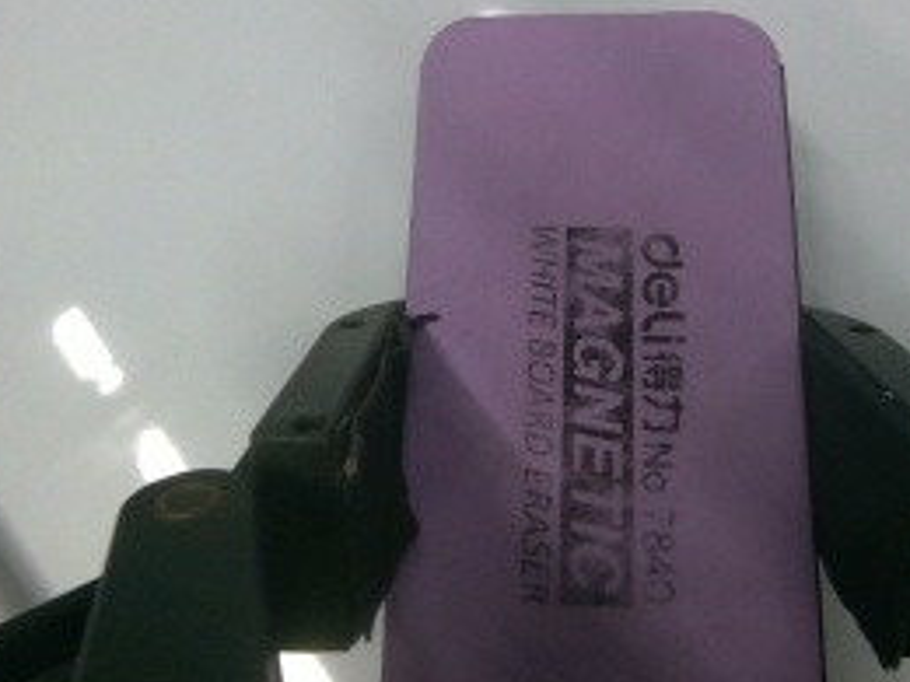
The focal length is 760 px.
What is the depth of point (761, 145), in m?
0.087
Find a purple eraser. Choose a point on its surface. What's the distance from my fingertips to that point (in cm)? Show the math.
Where the fingertips would meet: at (580, 383), depth: about 11.2 cm
Purple eraser: at (607, 606), depth: about 7.7 cm
Forward = object depth - fingertip depth = 7.7 - 11.2 = -3.5 cm
Right of the fingertips: about 0.0 cm
Down from the fingertips: about 2.0 cm
Distance = sqrt(forward^2 + right^2 + down^2) = sqrt((-3.5)^2 + 0.0^2 + 2.0^2) = 4.0 cm
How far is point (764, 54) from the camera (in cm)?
9.0
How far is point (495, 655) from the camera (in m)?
0.077
